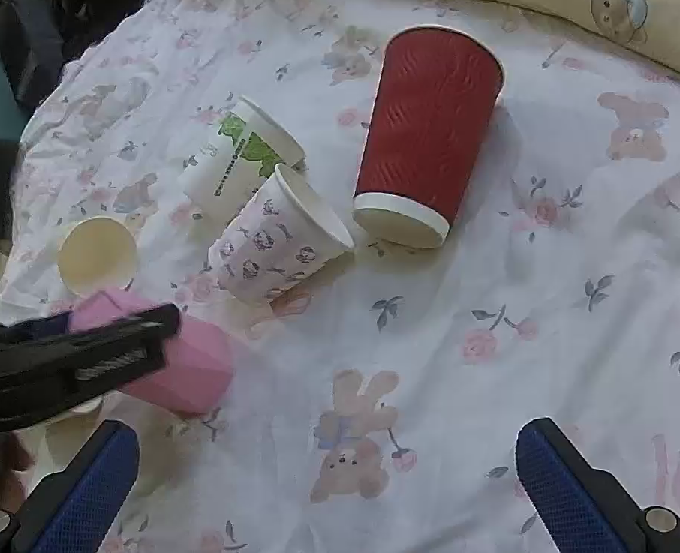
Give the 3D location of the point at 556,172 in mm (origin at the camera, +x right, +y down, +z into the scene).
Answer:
(138, -67, 267)

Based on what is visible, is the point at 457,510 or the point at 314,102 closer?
the point at 457,510

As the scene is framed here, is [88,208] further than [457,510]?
Yes

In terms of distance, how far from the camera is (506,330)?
0.241 meters

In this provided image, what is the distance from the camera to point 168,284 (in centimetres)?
34.8

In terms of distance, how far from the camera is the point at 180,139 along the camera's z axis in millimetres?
437

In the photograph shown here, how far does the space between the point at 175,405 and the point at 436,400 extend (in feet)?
0.516

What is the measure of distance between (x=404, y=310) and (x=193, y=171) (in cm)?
18.1

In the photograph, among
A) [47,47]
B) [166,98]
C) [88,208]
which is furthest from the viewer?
[47,47]

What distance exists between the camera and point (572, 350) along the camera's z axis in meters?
0.219

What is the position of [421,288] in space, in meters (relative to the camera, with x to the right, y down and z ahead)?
(0.049, 0.007, 0.274)

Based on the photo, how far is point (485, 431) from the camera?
8.56 inches

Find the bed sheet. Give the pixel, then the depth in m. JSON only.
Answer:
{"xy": [571, 320], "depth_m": 0.226}

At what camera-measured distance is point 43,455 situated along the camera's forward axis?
30.6cm

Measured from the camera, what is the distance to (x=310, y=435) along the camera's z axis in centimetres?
25.3

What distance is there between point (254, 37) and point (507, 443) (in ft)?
1.633

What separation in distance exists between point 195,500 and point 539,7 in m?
0.457

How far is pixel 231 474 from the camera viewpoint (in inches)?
10.12
